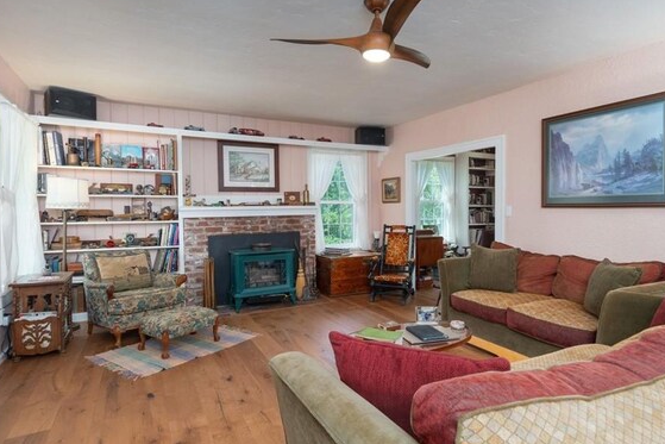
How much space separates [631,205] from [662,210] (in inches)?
8.5

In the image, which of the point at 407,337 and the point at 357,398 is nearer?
the point at 357,398

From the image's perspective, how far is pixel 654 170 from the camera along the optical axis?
2973 millimetres

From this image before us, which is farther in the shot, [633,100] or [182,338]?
[182,338]

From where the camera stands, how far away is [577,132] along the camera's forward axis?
3.52 meters

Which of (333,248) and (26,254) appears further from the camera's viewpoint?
(333,248)

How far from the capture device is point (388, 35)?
2181 mm

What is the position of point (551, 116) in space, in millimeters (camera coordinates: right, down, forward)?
(2191, -1059, 3762)

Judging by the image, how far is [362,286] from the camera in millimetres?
5696

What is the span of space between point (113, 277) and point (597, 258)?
4.65m

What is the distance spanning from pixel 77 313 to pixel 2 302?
3.75 ft

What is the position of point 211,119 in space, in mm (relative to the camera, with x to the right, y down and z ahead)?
(-1633, -1383, 5269)

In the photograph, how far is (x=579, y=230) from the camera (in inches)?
140

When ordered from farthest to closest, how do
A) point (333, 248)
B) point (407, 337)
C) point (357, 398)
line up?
1. point (333, 248)
2. point (407, 337)
3. point (357, 398)

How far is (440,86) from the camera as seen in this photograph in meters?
4.04

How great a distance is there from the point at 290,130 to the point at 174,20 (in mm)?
3161

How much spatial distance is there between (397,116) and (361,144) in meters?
0.83

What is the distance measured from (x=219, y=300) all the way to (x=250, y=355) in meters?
1.92

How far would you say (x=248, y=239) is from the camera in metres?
5.29

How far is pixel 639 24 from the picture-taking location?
2.64 metres

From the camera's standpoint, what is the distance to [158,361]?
320 centimetres

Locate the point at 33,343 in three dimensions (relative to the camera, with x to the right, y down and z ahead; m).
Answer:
(-2.51, 1.02, 3.33)

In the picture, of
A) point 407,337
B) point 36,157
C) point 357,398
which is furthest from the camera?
point 36,157
